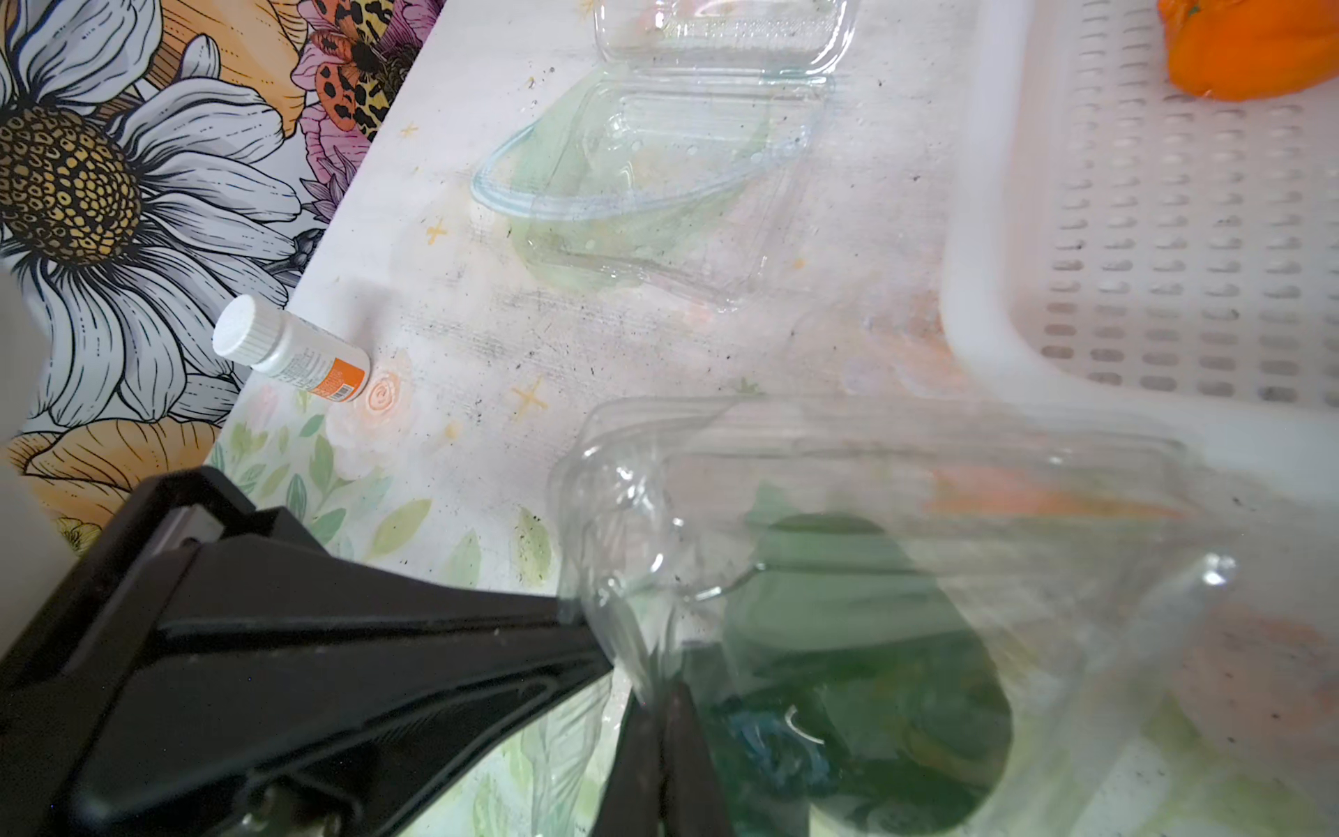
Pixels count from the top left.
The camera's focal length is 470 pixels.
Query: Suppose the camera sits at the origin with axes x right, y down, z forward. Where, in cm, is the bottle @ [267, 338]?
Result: (-24.5, -5.7, 29.5)
